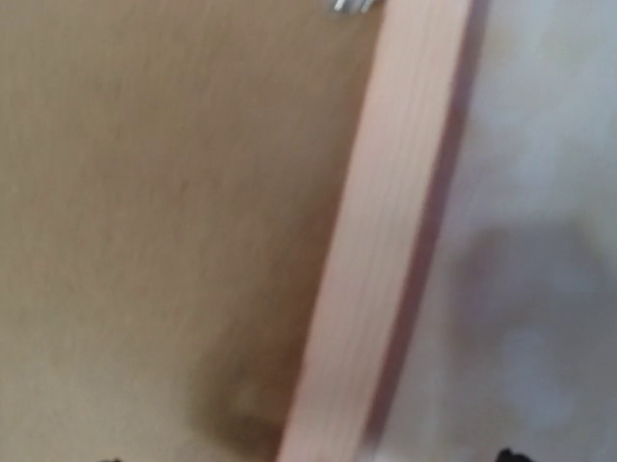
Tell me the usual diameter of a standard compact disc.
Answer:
A standard compact disc is 12 centimetres across.
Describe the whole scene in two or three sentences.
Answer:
A pale wooden strip with a dark reddish-brown outer side runs at a slant from the top to the bottom of the view. To its left is a flat brown board, and to its right is a greyish, mottled surface with soft shadows. A small shiny metal piece shows at the top edge, and the picture is rather blurry.
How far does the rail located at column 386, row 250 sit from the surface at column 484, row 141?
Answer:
3.6 cm
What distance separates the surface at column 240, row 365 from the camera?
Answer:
11.8 cm
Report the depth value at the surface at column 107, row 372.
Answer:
12.6 cm
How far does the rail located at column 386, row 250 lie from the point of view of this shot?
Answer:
9.6 cm
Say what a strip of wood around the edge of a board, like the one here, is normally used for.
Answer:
Framing or stiffening the board
